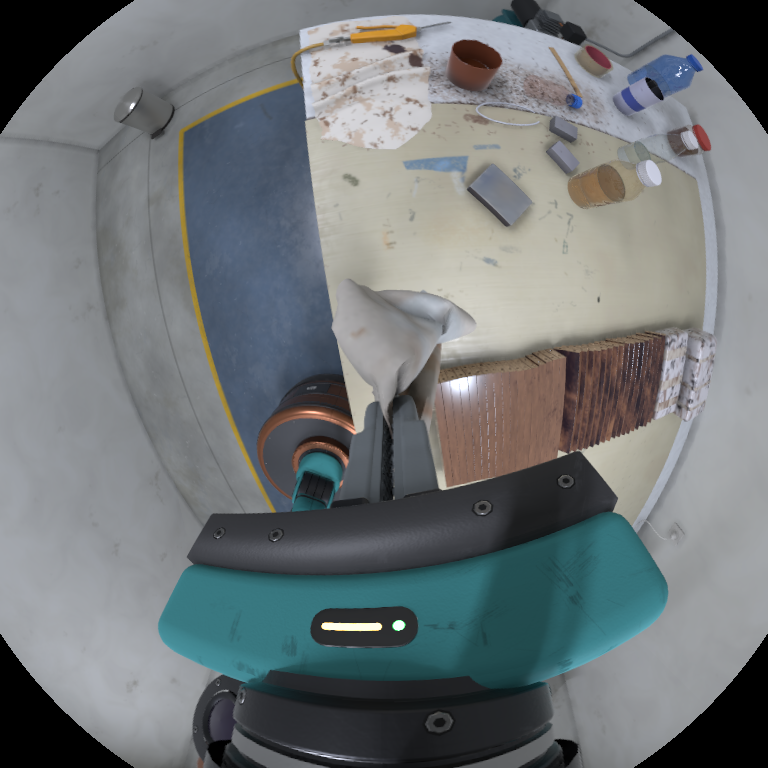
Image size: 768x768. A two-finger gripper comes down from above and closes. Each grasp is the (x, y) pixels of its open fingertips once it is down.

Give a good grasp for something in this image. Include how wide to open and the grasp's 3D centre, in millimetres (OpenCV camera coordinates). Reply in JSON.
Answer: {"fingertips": [[547, 118], [574, 143]], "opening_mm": 75, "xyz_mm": [356, -509, 301]}

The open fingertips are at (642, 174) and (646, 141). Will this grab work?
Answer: No

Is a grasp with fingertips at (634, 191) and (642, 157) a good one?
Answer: Yes

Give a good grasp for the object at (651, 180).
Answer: [[632, 157], [647, 194]]

